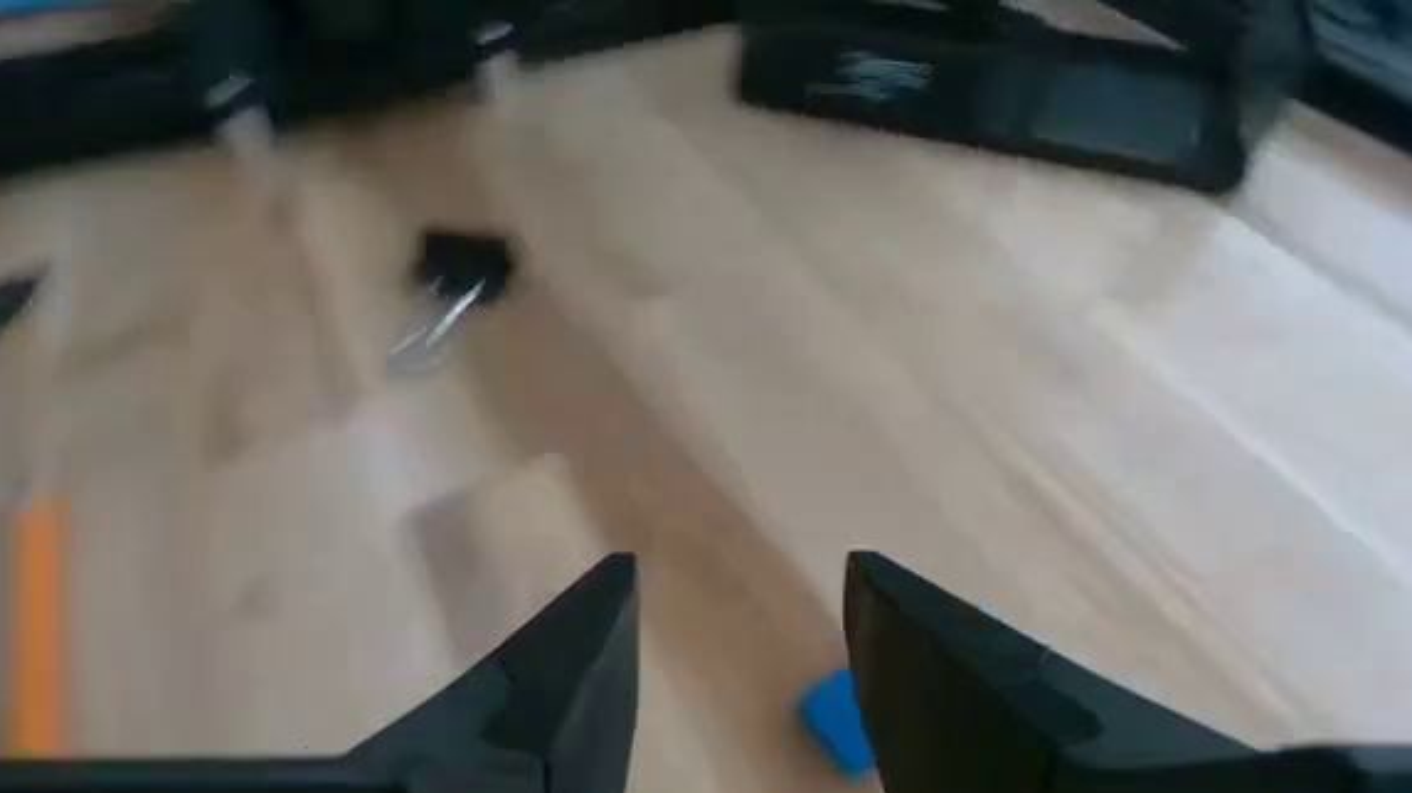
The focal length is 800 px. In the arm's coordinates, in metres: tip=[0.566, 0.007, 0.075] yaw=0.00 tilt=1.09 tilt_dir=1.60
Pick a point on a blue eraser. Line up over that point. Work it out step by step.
Blue eraser: pixel (834, 722)
Spot straight below the gripper: (755, 780)
Error right in the image ≈ 0.017 m
Error up in the image ≈ 0.009 m
Image right, in the arm's axes = (cos(yaw), sin(yaw)) = (cos(0.00), sin(0.00)) = (1.000, 0.000)
Image up, in the arm's axes = (-sin(yaw), cos(yaw)) = (0.000, 1.000)
Move = error right · image right + error up · image up = 0.017 · (1.000, 0.000) + 0.009 · (0.000, 1.000) = (0.017, 0.009) m
Goal = tip + move = (0.566, 0.007) + (0.017, 0.009) = (0.583, 0.016) m
Distance to move = √(0.017² + 0.009²) = 0.019 m
Lined up already (within 0.02 m)? 0.019 < 0.02, so yes
